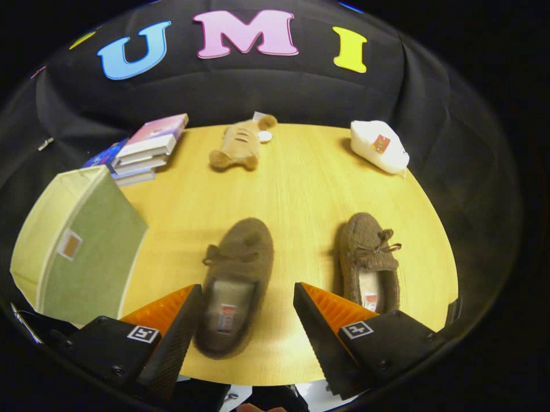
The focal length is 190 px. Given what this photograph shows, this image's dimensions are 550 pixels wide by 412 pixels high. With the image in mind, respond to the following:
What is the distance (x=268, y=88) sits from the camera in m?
0.573

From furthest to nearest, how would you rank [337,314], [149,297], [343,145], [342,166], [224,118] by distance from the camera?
[224,118] > [343,145] > [342,166] > [149,297] > [337,314]

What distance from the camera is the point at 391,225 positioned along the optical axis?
0.319 m

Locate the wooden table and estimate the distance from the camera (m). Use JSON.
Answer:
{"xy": [307, 189], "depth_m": 0.386}

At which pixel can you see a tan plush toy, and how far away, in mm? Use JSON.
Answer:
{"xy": [241, 146], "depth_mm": 406}

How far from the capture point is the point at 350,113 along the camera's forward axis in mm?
699

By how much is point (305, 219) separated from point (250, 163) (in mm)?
194

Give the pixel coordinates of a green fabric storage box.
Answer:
[78,246]

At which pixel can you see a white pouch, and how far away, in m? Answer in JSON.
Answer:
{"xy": [380, 147], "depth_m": 0.388}

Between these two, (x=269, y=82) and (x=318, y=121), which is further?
(x=318, y=121)

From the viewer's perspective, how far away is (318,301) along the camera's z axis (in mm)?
108

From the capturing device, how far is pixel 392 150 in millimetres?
384

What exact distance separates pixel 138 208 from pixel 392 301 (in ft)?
1.675

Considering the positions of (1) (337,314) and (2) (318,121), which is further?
(2) (318,121)

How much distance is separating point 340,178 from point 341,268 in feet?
0.792

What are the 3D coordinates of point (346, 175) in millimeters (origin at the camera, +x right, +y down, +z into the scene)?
(171, -84, 422)

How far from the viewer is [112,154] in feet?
1.314

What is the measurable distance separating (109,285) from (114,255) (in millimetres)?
59

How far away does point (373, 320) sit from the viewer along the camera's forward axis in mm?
68

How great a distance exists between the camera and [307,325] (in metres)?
0.097

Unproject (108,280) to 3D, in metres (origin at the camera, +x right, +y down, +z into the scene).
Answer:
(-0.245, 0.129, 0.176)
